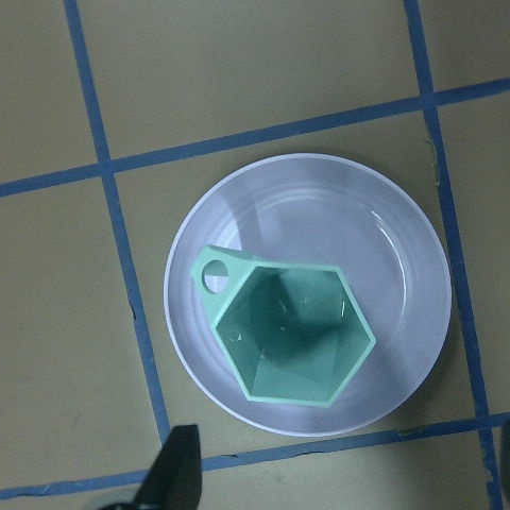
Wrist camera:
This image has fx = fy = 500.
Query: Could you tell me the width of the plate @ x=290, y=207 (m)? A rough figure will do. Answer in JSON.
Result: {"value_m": 0.20}
